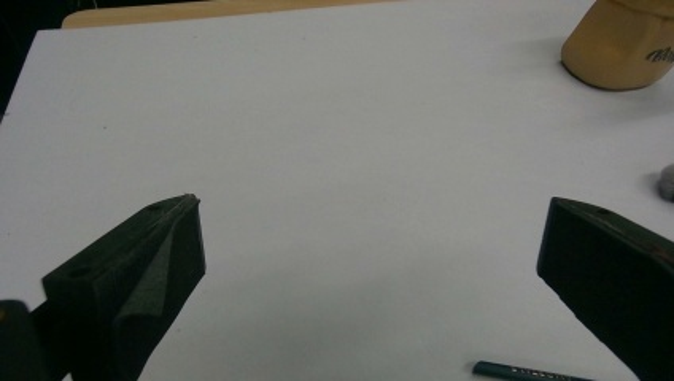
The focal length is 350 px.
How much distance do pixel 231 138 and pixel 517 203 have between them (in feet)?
0.589

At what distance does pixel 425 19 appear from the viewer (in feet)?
1.198

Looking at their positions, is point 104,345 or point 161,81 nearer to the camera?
point 104,345

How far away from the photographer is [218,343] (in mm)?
140

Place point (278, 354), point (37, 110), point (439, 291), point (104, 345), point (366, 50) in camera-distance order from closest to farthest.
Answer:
1. point (104, 345)
2. point (278, 354)
3. point (439, 291)
4. point (37, 110)
5. point (366, 50)

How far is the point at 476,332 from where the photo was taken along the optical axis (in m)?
0.150

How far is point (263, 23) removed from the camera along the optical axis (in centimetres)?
33.6

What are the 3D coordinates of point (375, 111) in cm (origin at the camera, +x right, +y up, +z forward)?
(2.8, 5.8, 25.1)

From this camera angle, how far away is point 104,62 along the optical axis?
0.889ft

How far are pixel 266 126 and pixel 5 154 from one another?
151 mm

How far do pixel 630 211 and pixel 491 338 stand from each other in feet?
0.427

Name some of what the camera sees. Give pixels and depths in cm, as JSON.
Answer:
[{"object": "cup", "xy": [620, 48], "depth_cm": 26.6}]

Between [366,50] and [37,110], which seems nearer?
[37,110]

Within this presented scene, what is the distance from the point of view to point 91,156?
20.2cm

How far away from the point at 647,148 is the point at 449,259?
189mm

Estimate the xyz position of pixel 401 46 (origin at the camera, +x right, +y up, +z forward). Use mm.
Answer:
(59, 135, 321)

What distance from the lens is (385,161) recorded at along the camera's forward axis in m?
0.217

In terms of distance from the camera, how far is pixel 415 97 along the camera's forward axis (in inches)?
10.51
